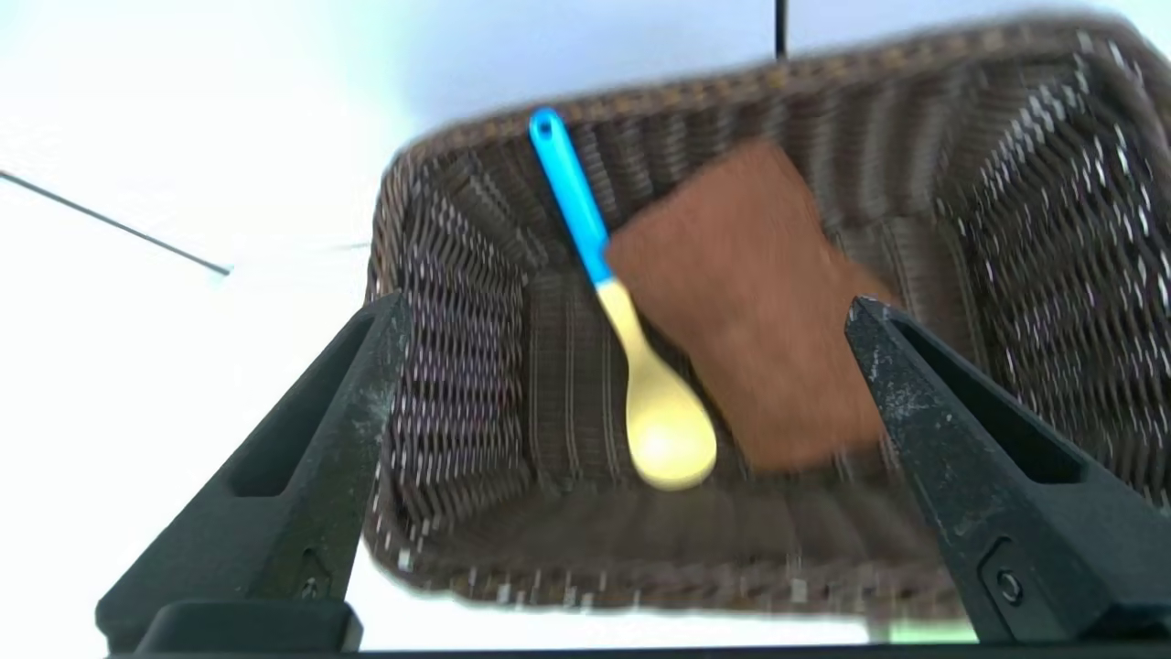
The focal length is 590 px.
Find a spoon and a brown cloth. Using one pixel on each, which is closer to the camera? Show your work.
Spoon: at (669, 424), depth ~ 28.2 cm
Brown cloth: at (742, 282), depth ~ 23.8 cm
Comparison: 23.8 < 28.2
Closer to the camera: brown cloth
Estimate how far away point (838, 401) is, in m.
0.24
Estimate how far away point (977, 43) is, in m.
0.22
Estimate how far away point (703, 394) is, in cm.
29.6
